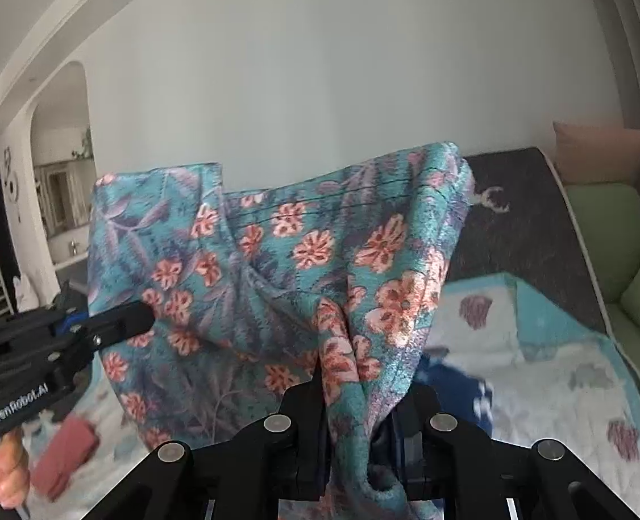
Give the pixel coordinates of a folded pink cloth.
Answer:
(66, 455)

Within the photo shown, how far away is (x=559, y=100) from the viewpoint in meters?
1.013

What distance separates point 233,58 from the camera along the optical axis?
1382 millimetres

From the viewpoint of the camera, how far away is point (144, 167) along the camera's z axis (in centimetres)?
165.4

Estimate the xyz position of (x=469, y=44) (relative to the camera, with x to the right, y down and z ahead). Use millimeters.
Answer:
(554, -847, 1083)

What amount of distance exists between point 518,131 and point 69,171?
13.918 feet

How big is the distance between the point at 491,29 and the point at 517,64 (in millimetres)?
179

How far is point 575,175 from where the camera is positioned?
93.9 cm

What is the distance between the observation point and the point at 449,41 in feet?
3.630

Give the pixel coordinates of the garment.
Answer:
(302, 253)

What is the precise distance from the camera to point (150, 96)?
1.548 meters

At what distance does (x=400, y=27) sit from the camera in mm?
1153

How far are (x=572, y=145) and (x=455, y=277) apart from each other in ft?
2.029

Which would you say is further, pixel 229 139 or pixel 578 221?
pixel 229 139

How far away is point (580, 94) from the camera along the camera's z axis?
97.0 cm

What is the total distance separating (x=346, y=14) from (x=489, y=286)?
1.205 m

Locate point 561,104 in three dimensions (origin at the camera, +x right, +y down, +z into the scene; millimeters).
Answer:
(907, -613, 1016)

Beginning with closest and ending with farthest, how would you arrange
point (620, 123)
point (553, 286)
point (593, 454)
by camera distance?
point (593, 454) → point (553, 286) → point (620, 123)

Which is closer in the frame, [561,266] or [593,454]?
[593,454]
